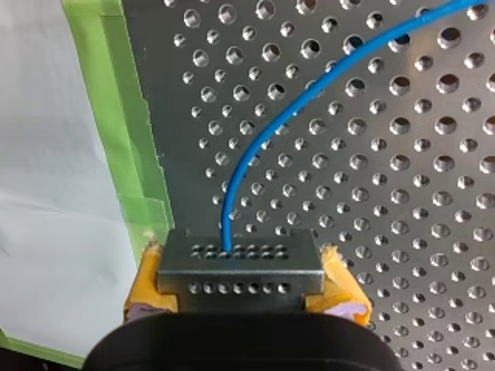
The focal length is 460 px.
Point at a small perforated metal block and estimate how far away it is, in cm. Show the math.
Location: (257, 279)
Edge pixels: (158, 271), (322, 271)
Apparent span = 322 - 158 = 164 px
True span ≈ 4.0 cm
Distance from the camera = focal length * true span / apparent span = 460 * 4.0 / 164 = 11.2 cm
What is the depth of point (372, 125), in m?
0.232
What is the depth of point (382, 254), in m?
0.271
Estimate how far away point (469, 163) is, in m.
0.223
